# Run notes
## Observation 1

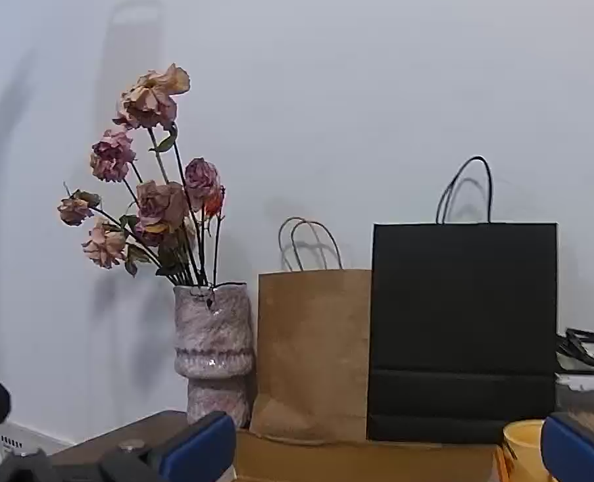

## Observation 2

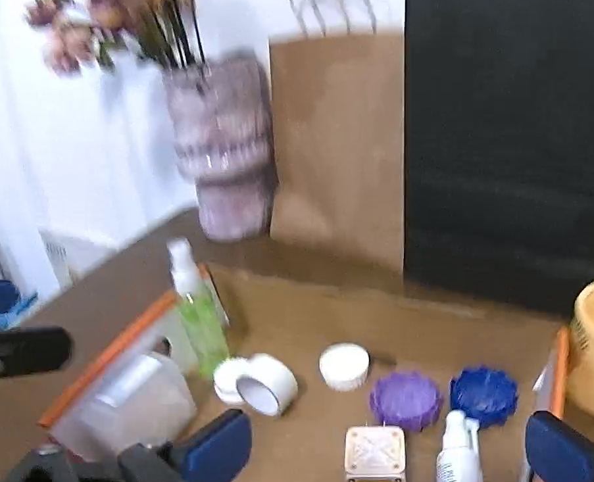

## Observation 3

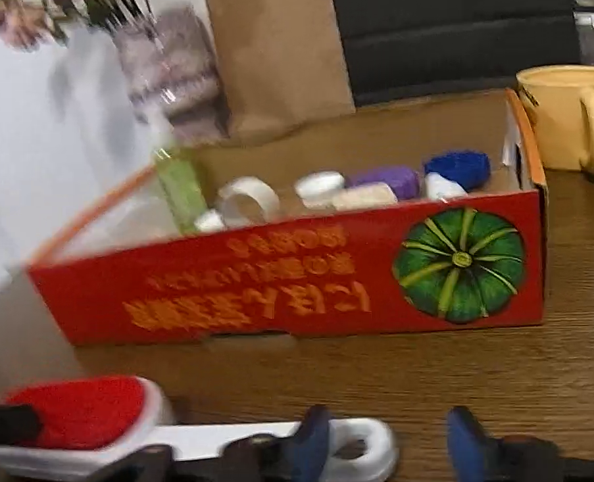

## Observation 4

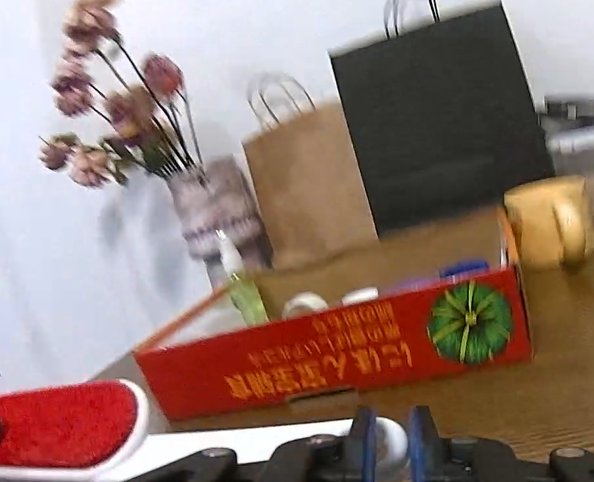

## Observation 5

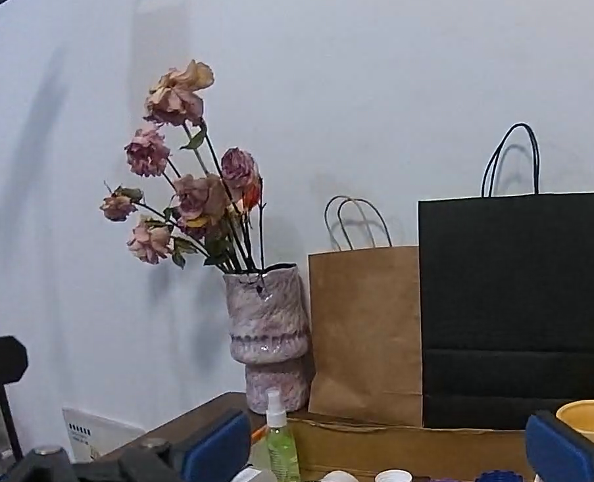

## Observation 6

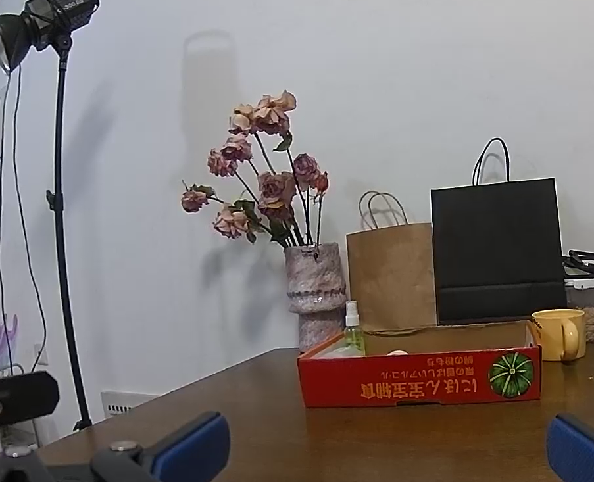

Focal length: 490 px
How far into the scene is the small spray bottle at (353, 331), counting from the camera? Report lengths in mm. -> 807mm
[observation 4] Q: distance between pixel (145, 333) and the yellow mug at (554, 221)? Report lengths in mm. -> 934mm
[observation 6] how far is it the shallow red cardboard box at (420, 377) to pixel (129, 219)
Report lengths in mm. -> 1163mm
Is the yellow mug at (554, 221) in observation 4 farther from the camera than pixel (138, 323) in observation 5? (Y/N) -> N
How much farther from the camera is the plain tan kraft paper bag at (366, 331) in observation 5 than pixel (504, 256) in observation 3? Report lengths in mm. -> 531mm
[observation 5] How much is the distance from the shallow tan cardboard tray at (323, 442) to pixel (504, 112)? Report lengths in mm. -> 530mm
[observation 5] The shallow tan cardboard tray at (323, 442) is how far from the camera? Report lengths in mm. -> 565mm
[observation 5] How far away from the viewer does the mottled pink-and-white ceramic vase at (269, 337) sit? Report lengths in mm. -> 772mm
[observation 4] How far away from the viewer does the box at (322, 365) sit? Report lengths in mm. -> 353mm
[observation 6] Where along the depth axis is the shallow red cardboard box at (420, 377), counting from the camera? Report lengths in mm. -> 600mm
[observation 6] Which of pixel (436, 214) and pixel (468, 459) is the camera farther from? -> pixel (436, 214)
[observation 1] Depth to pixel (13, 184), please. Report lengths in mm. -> 1217mm
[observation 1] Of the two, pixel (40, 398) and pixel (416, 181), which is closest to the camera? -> pixel (416, 181)
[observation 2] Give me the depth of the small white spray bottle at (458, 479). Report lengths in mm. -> 271mm
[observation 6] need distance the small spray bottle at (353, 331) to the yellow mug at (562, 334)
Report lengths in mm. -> 350mm
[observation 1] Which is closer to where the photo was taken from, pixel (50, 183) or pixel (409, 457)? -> pixel (409, 457)
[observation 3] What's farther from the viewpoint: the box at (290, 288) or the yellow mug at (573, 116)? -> the yellow mug
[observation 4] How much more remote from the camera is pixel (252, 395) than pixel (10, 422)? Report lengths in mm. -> 183mm
